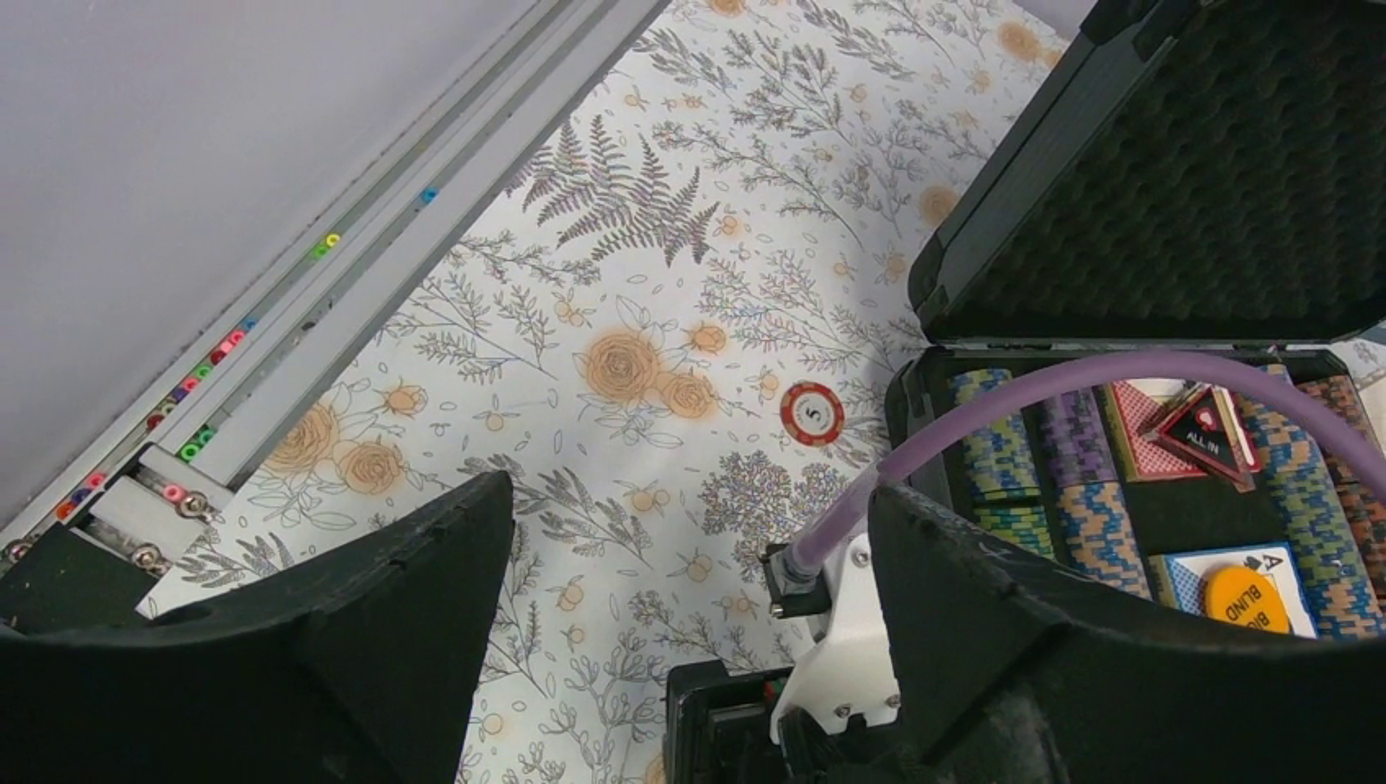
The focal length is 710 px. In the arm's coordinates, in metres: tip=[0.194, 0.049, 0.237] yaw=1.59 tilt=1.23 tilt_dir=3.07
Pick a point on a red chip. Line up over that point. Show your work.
Red chip: at (811, 407)
Spot straight below the gripper: (584, 583)
Error right in the picture ≈ 0.130 m
Error up in the picture ≈ 0.106 m
Picture right, in the arm's axes = (cos(yaw), sin(yaw)) = (cos(1.59), sin(1.59)) = (-0.019, 1.000)
Picture up, in the arm's axes = (-sin(yaw), cos(yaw)) = (-1.000, -0.019)
Move = error right × picture right + error up × picture up = 0.130 × (-0.019, 1.000) + 0.106 × (-1.000, -0.019) = (-0.108, 0.128) m
Target = tip + move = (0.194, 0.049) + (-0.108, 0.128) = (0.086, 0.177) m
Length of the move = √((-0.108)² + 0.128²) = 0.167 m
Lined up already (within 0.02 m)? 0.167 ≥ 0.02, so no
